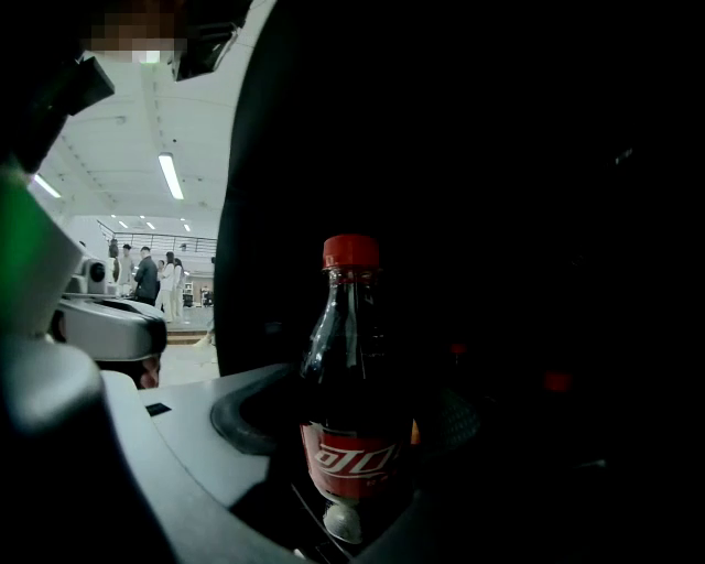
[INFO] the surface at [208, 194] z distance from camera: 235 centimetres
